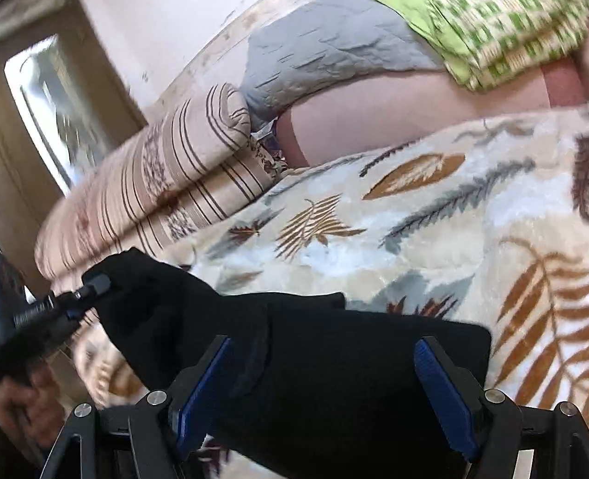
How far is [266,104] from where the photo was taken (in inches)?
28.66

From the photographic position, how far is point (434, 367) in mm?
84

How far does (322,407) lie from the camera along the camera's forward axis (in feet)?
0.498

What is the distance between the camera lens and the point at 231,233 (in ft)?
1.801

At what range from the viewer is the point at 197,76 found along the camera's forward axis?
3.547ft

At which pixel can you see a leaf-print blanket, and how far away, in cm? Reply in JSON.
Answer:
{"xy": [548, 222], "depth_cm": 16.4}

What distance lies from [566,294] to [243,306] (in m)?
0.263

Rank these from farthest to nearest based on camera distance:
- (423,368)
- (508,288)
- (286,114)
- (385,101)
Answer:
(286,114)
(385,101)
(508,288)
(423,368)

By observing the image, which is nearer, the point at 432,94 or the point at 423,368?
the point at 423,368

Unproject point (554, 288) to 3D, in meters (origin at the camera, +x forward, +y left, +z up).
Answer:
(0.129, -0.172, -0.029)

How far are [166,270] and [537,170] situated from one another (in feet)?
1.418

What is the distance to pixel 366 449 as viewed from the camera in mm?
121

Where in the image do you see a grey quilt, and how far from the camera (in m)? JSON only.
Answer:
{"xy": [330, 56], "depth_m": 0.553}

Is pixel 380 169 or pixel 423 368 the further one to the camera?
pixel 380 169

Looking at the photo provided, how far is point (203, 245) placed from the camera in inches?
22.52

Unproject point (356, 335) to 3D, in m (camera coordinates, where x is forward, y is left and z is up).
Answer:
(0.179, -0.040, -0.063)

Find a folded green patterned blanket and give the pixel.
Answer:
(501, 14)

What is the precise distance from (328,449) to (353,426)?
21mm

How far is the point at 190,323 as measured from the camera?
0.250 metres

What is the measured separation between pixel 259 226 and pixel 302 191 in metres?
0.106

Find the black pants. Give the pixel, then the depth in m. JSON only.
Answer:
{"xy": [340, 384], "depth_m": 0.157}
